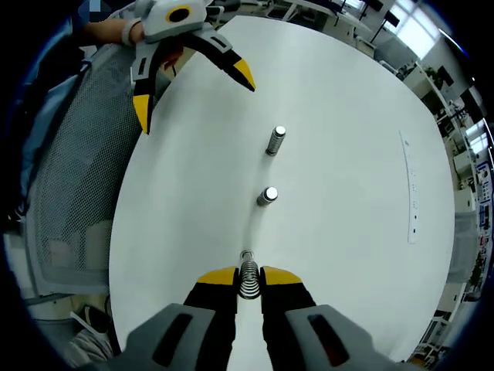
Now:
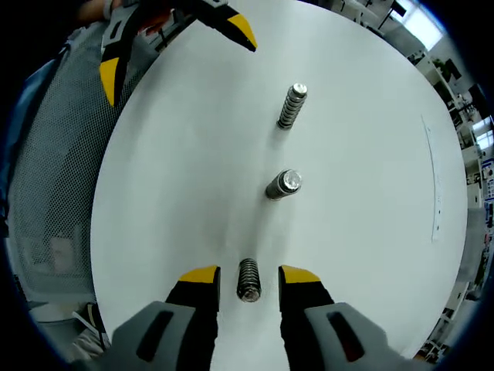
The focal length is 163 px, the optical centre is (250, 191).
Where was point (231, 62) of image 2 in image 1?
[231, 93]
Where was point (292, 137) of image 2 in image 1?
[277, 161]
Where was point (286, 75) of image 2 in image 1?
[277, 105]
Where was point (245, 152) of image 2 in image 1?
[241, 173]
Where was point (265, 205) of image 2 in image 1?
[255, 212]
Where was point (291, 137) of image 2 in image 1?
[276, 162]
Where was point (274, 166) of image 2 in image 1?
[263, 184]
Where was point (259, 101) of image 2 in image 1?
[253, 131]
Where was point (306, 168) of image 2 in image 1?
[287, 185]
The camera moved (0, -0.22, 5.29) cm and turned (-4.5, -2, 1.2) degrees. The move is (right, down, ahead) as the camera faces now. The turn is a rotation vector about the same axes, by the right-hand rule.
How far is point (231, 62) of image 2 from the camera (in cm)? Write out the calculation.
Same point in image 1: (231, 93)
Lens distortion: too large to triangulate
Depth by eye ≈ 17.3 cm
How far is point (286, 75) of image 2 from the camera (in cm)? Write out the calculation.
Same point in image 1: (277, 105)
Lens distortion: too large to triangulate
Depth by eye ≈ 17.3 cm
